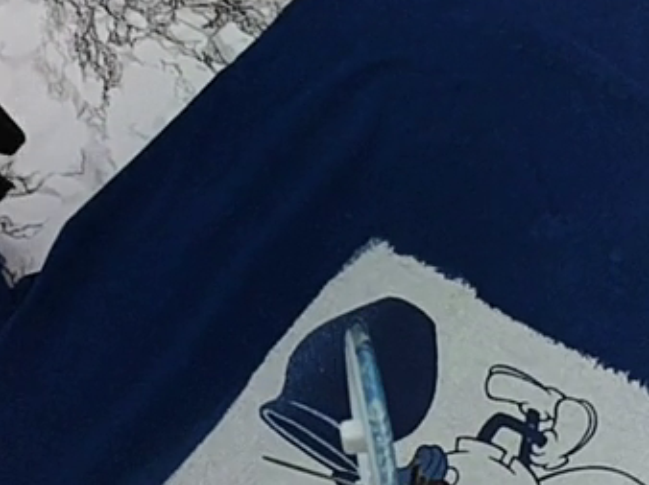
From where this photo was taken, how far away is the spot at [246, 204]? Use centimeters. Its depth is about 30.6cm.
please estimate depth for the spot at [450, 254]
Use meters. Maybe 0.287m.
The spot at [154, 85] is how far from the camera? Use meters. I'd estimate 0.357m.
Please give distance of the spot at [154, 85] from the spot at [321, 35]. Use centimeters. roughly 9.9cm
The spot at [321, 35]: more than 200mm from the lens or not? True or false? true
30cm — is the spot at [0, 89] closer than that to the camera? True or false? false
